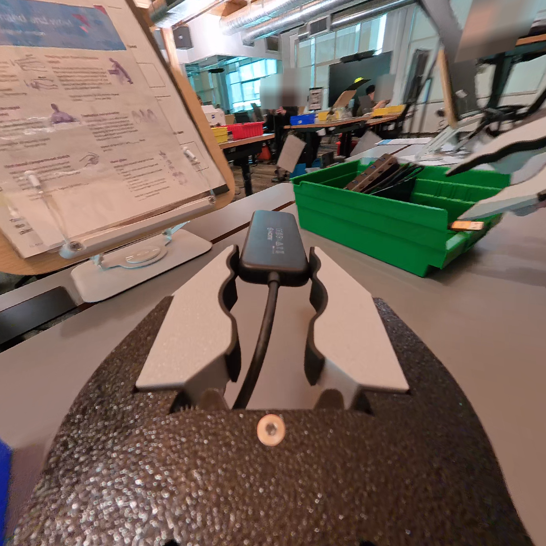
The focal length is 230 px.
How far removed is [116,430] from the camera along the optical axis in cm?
5.3

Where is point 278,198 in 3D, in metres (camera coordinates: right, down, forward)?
(0.016, -0.226, 0.690)

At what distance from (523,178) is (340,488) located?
989mm

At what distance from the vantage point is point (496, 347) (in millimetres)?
227

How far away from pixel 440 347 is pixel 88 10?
1.991ft

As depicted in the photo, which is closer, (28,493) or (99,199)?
(28,493)

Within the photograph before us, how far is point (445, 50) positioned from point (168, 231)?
981mm

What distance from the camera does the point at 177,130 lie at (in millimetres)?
367

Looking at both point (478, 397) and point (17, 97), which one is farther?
point (17, 97)

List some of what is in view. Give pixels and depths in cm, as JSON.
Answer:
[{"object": "hub", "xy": [273, 241], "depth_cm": 14.6}]

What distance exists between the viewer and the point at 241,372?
0.233m

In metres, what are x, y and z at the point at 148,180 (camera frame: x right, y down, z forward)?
(-0.179, -0.133, 0.330)

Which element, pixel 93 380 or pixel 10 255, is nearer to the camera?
pixel 93 380

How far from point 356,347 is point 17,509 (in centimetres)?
26.4

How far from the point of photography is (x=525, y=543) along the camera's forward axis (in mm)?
40

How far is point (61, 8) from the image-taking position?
0.292 meters

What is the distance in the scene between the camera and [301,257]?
0.435ft

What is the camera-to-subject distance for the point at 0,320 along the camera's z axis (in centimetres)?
33.4
